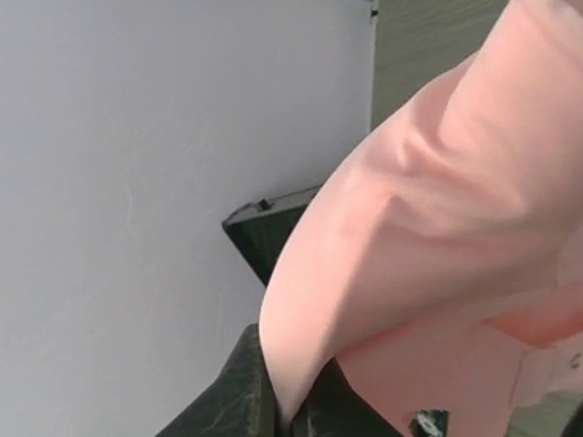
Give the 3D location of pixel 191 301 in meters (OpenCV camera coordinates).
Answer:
(-0.134, 0.112, 0.890)

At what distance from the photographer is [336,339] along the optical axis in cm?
10.4

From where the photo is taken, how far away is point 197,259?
89.1cm

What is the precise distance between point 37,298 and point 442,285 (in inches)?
30.99

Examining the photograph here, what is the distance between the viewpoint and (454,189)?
0.099m

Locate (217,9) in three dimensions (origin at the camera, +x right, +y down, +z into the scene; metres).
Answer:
(-0.096, -0.269, 0.879)

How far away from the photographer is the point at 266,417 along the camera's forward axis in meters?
0.091

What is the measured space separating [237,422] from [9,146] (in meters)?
0.780

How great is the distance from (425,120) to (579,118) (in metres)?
0.022

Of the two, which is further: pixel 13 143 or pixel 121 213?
pixel 121 213

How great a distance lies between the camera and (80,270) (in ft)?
2.721

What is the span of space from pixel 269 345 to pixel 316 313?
1.3 centimetres

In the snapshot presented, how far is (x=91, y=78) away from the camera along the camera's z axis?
0.822 metres

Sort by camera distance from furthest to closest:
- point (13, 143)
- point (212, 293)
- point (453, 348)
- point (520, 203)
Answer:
point (212, 293) → point (13, 143) → point (453, 348) → point (520, 203)

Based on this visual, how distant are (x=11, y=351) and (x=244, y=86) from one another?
1.472ft

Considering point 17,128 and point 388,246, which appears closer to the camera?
point 388,246

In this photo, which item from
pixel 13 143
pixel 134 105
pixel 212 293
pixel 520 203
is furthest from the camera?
pixel 212 293

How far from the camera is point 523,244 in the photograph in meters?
0.100

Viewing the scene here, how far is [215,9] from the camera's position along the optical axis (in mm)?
878

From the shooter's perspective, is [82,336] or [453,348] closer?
[453,348]

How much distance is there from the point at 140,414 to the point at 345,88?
0.535m

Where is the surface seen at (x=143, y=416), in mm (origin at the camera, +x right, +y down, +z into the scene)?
(-202, 271, 896)

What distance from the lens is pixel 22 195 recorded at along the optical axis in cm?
79.7
